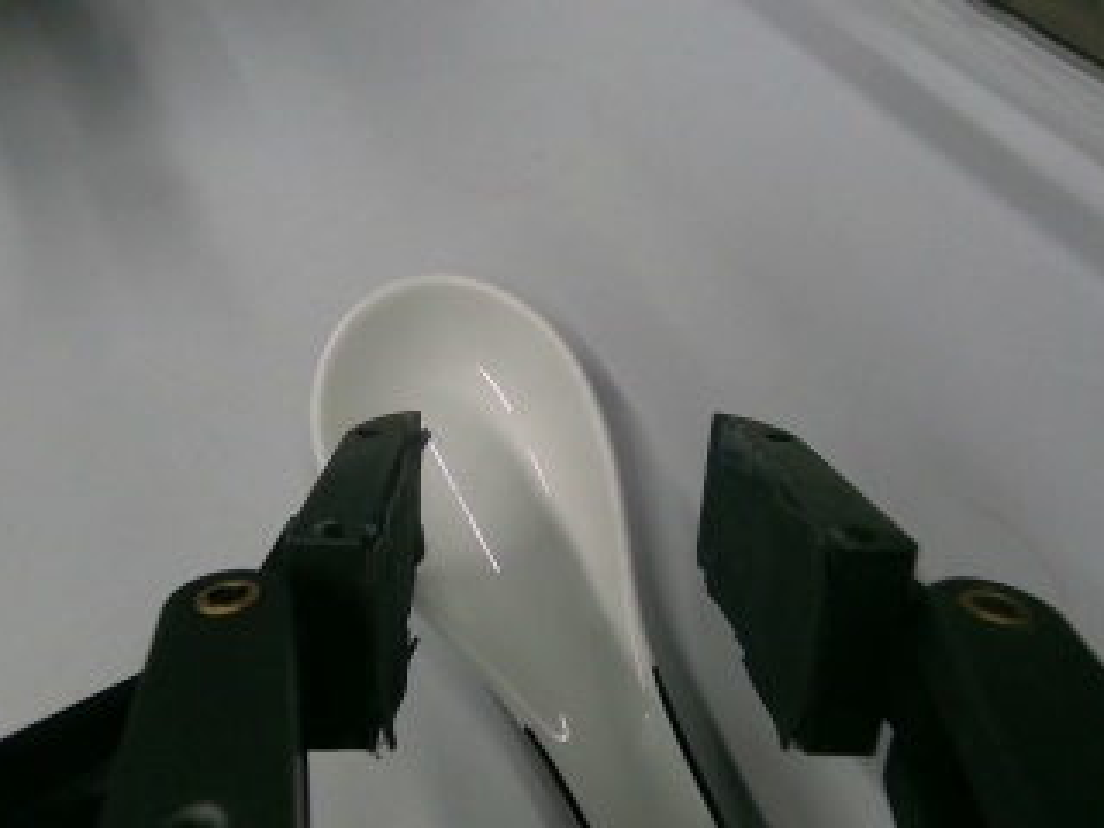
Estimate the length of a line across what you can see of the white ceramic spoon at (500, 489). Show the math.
Actual size ≈ 8.9 cm
Endpoints: (372, 299), (692, 773)
Size in the image = √((692 − 372)² + (773 − 299)²) = 572 px
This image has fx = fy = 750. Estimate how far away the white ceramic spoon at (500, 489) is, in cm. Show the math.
Depth = focal length × actual size ÷ size in the image = 750 × 8.9 ÷ 572 = 11.7 cm
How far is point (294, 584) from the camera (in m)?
0.063
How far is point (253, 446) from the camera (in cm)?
14.0
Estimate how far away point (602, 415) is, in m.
0.125
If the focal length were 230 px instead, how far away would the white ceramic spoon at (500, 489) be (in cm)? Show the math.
Depth = focal length × actual size ÷ size in the image = 230 × 8.9 ÷ 572 = 3.6 cm
